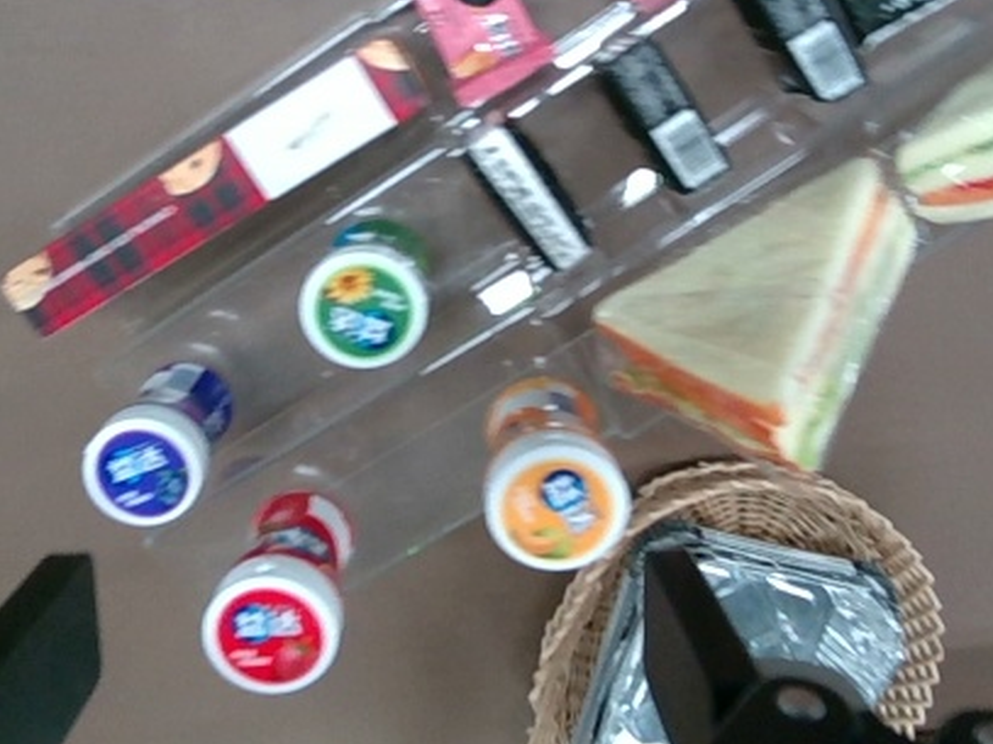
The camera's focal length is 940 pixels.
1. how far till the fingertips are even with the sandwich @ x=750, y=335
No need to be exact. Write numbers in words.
Two hundred two millimetres
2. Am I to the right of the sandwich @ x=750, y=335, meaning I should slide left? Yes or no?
No
